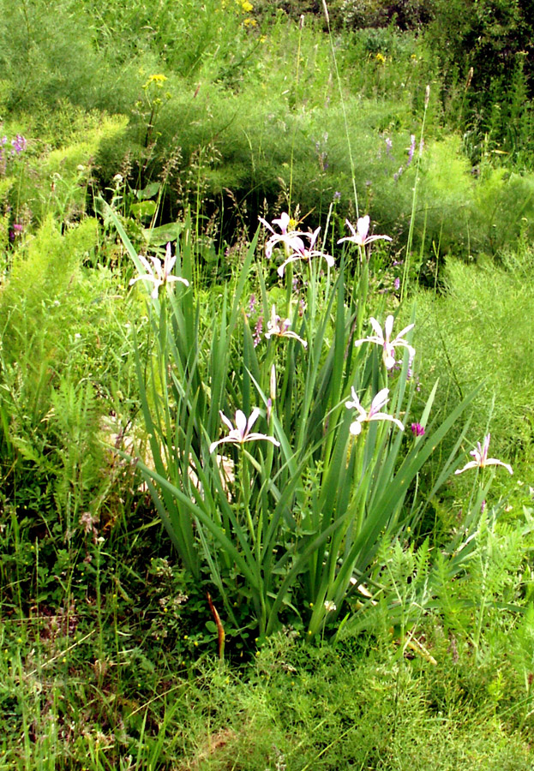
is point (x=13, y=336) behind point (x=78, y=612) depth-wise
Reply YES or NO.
YES
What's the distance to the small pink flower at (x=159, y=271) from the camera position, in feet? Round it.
6
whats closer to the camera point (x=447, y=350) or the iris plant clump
iris plant clump
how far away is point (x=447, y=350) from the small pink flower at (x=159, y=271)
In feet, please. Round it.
3
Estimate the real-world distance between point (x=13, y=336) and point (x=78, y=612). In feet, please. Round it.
2
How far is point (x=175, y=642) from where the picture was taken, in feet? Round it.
6
